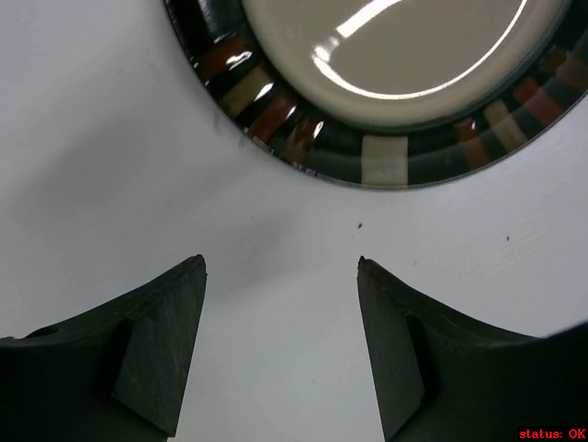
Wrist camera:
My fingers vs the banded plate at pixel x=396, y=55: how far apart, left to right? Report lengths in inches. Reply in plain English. The sideways correction needed to align the end effector with the banded plate at pixel x=396, y=55 is 2in to the right.
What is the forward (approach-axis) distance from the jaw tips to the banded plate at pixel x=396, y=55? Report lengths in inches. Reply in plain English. Ignoring sideways offset, the banded plate at pixel x=396, y=55 is ahead of the fingertips along the gripper's axis by 4in.
